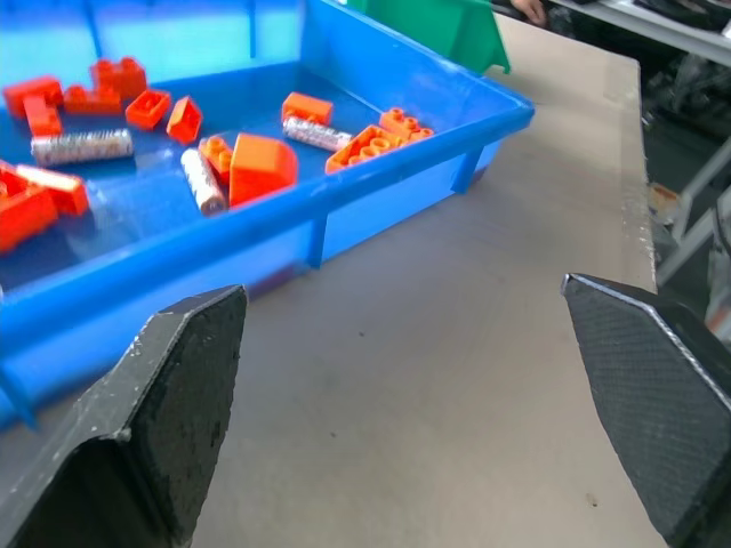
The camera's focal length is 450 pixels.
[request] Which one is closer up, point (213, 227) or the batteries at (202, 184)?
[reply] point (213, 227)
